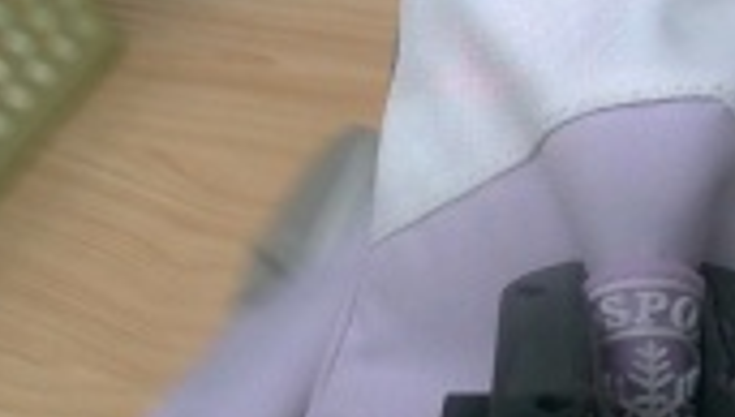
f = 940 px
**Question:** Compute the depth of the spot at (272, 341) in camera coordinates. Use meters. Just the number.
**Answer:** 0.266

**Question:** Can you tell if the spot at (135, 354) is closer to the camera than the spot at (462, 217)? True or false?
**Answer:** false

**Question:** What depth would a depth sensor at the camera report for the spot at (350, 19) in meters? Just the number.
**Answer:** 0.418

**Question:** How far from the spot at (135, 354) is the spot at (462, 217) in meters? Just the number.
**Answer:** 0.231

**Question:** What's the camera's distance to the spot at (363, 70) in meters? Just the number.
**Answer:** 0.393

